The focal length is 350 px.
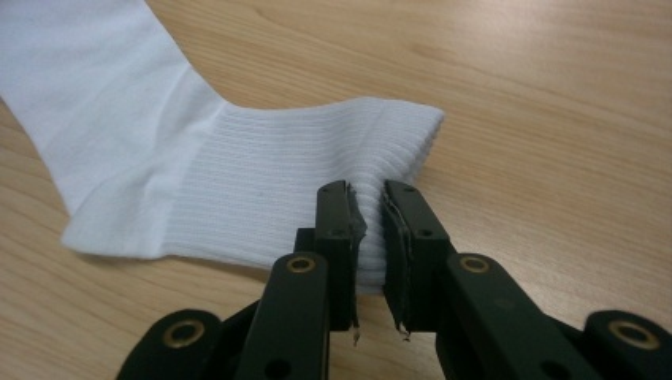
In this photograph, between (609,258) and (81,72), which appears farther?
(81,72)

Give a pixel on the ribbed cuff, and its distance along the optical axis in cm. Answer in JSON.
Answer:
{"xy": [294, 167], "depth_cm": 13.8}

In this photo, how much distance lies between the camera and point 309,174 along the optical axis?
0.133 meters

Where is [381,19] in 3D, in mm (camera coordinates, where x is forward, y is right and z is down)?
(185, 25, -92)

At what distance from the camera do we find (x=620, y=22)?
17.2 centimetres

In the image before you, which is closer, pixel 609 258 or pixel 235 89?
pixel 609 258

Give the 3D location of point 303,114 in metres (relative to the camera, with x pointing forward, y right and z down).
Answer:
(0.151, -0.014, -0.033)

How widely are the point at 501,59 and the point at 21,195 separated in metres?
0.236

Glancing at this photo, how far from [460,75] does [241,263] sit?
0.132 m

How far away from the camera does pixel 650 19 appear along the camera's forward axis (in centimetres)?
17.1

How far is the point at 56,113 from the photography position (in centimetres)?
17.2

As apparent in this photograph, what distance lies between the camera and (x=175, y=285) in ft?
0.446

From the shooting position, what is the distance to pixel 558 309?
12.3cm

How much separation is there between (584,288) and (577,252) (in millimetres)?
14

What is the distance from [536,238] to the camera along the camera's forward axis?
0.133m

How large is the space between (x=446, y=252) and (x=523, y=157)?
9.7 cm

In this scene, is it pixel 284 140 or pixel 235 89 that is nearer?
pixel 284 140

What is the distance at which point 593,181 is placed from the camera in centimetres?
14.1
